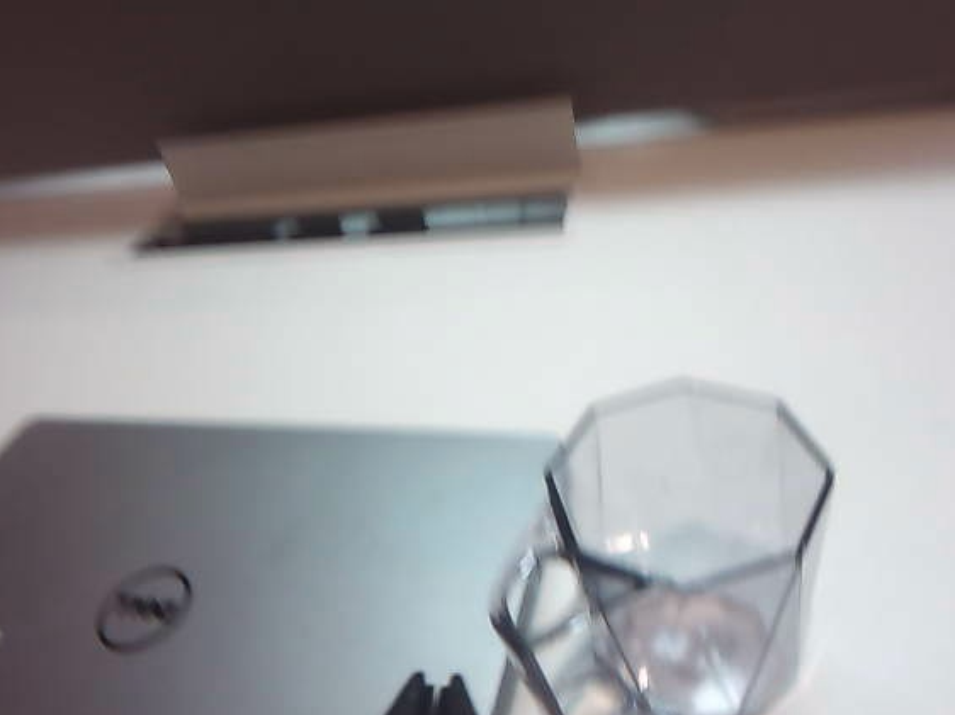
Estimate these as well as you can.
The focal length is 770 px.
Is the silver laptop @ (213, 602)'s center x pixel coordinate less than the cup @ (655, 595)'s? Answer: yes
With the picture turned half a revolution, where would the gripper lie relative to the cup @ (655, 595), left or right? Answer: right
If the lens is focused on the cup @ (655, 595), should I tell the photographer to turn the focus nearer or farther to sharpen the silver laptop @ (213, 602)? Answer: farther
